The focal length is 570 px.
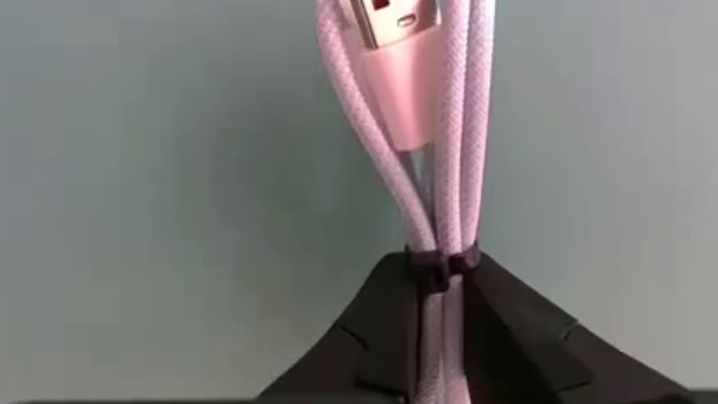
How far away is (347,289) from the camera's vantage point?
11.9 centimetres

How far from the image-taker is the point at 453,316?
94mm

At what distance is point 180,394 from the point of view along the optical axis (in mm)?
123

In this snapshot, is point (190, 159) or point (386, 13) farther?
point (190, 159)

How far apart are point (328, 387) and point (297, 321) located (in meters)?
0.060

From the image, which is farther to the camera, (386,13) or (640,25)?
(640,25)

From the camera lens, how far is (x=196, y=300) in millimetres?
119

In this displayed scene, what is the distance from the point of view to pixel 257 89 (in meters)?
0.112

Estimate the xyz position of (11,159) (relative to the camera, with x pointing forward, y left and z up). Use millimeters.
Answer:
(113, 67, 8)

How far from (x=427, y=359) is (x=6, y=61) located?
96 mm

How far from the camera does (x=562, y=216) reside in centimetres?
11.8

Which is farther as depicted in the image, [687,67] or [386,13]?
[687,67]

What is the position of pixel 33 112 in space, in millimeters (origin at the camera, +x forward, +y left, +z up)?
(112, 62, 17)

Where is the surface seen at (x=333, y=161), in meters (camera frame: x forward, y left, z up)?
(0.115, 0.005, 0.008)

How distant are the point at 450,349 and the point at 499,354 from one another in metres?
0.016

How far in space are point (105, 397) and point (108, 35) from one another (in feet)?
0.242

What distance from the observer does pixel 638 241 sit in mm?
120

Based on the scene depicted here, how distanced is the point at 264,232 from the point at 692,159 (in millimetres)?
92

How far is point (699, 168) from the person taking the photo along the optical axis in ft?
0.384

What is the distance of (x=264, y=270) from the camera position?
0.119 metres

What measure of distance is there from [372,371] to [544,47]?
0.078 m
